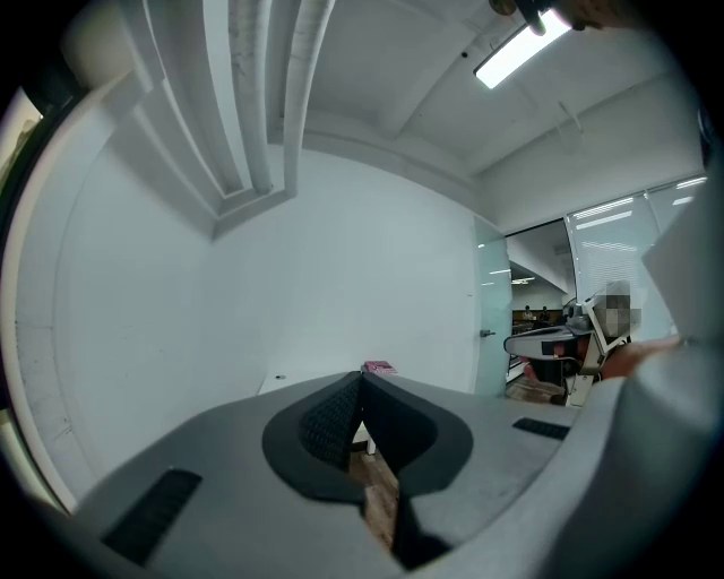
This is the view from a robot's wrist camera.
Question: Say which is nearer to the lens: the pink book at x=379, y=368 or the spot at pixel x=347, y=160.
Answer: pink book at x=379, y=368

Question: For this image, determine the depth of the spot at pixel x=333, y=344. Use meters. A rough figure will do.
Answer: 1.18

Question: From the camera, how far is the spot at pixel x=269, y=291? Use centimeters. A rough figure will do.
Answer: 106

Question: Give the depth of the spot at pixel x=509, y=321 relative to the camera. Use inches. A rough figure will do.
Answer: 78

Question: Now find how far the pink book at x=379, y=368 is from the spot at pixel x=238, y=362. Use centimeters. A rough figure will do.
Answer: 95

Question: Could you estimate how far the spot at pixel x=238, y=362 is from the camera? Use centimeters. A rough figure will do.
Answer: 94

